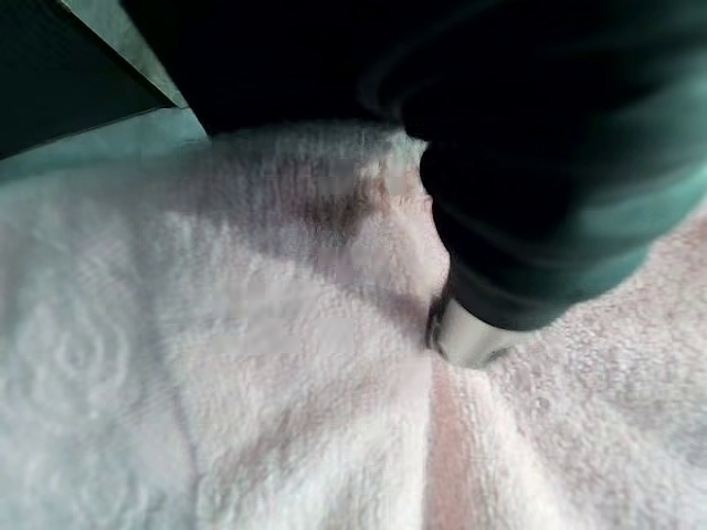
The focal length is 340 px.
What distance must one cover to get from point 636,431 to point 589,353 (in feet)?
0.074

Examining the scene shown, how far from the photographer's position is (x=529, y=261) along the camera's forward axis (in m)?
0.062

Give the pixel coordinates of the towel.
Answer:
(222, 387)

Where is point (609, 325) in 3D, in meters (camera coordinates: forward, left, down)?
(0.103, -0.073, 0.012)

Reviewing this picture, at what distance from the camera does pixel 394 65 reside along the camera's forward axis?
6.1 cm

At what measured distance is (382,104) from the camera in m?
0.071

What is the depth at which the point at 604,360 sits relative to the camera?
0.100 m

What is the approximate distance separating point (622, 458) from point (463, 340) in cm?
5.7

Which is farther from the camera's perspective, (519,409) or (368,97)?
(519,409)

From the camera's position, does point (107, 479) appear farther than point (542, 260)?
Yes

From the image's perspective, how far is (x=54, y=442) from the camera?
126 millimetres

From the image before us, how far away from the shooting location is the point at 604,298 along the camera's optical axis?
10.5 cm

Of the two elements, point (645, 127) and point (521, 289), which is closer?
point (645, 127)

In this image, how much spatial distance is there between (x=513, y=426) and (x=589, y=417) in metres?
0.022

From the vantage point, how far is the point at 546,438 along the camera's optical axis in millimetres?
95

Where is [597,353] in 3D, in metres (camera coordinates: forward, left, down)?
(0.101, -0.068, 0.020)

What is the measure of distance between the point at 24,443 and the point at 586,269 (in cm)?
18.6

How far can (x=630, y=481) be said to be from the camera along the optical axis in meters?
0.091
